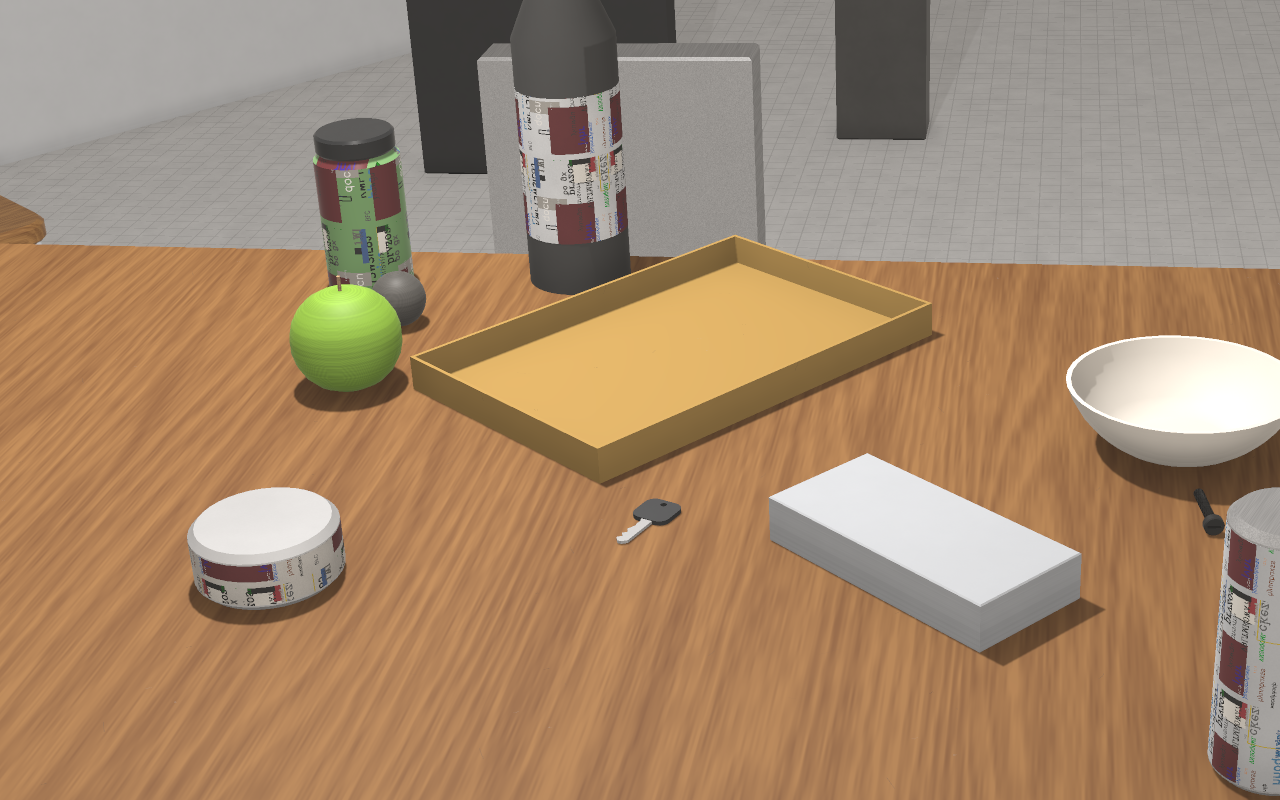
Q1. Camera distance of the bolt located at [1210, 518] (feet)? Just the number.
A1. 3.7

Q2. Tell me how far it is between the tray located at [668, 354] and the bowl located at [1178, 398]. [feet] Just the number.
A2. 1.1

Q3. From where this photo was taken, how far away is the tray located at [668, 354] (feet)? Just the number.
A3. 4.5

Q4. Where along the depth axis is the bowl located at [1178, 398], counting from the camera (feet)? Just the number.
A4. 4.1

Q5. distance from camera to point [1071, 390] (feet)? Just the number.
A5. 3.9

